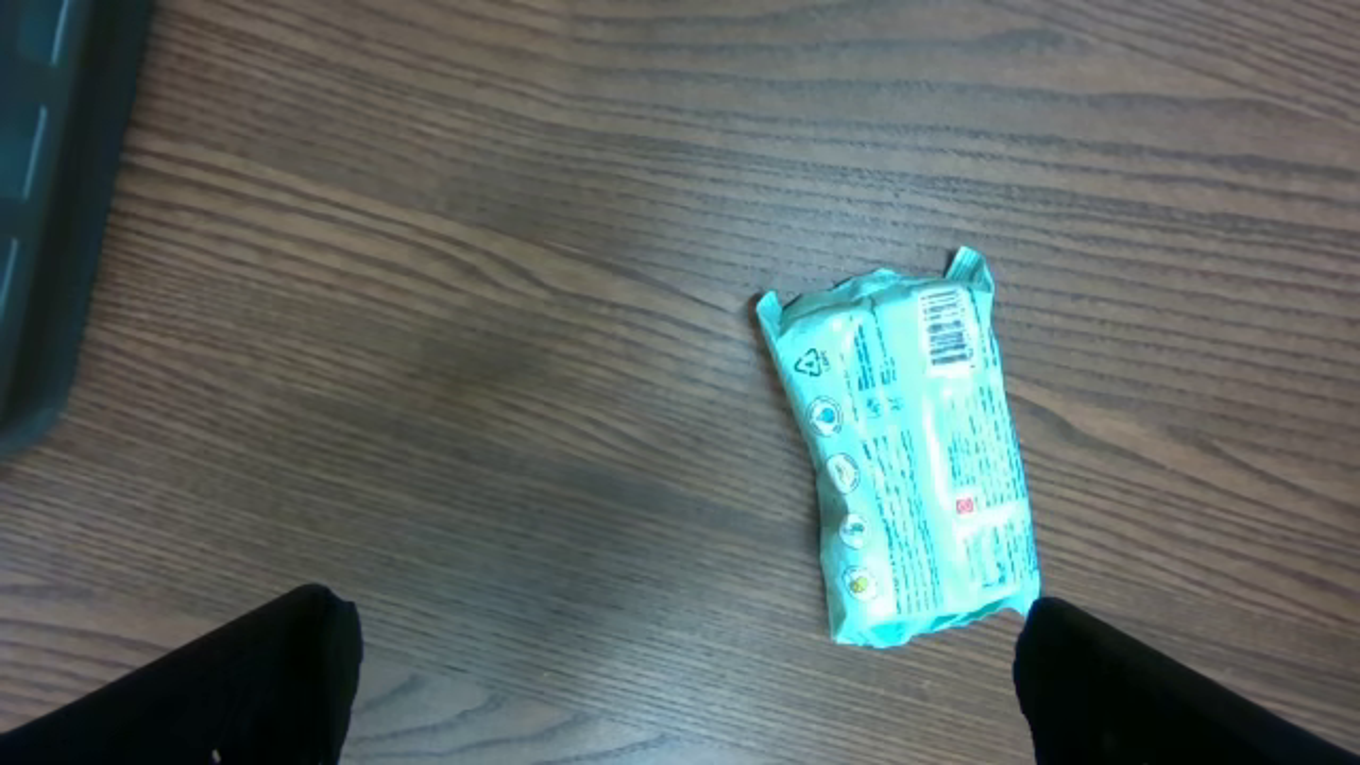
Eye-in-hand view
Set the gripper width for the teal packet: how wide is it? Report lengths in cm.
6.6 cm.
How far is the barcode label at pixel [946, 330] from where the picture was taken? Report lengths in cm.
22.4 cm.
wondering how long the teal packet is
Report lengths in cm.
12.2 cm.
